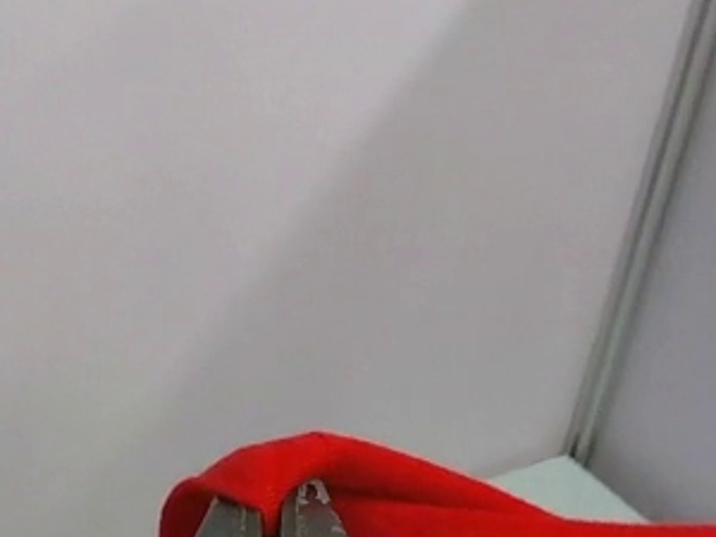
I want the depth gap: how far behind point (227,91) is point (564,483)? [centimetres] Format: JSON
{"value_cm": 41.7}

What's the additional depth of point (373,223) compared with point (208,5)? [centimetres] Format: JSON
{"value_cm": 17.8}

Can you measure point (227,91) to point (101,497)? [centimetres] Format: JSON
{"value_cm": 38.1}

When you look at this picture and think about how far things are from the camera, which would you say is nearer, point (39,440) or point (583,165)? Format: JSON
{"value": "point (39,440)"}

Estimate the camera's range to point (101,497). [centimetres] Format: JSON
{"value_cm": 82.4}

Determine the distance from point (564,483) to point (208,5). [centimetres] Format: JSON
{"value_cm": 73.9}

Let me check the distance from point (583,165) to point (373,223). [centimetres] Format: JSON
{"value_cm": 26.2}

